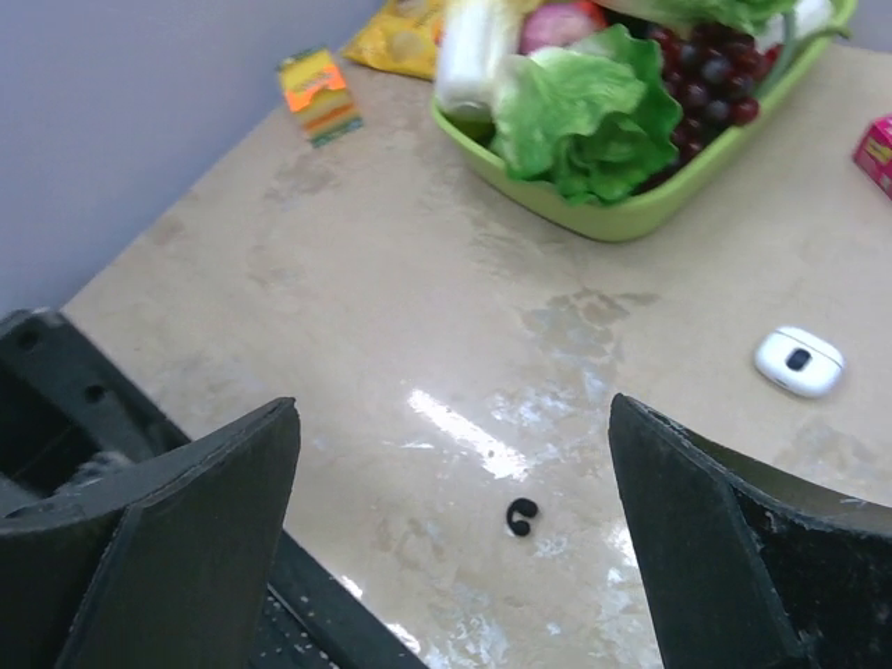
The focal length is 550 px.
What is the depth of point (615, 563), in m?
0.375
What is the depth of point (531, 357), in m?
0.467
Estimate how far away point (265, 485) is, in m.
0.121
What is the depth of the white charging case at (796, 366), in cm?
41.7
